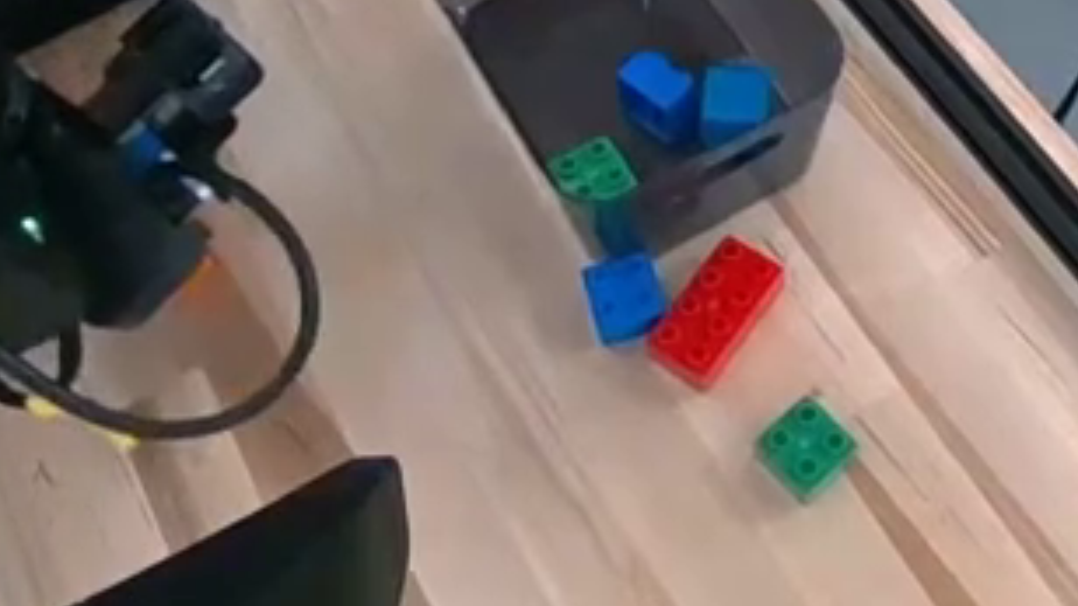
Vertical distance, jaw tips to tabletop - 37.4 centimeters
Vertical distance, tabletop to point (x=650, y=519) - 0.0 centimeters
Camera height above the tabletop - 48.2 centimeters
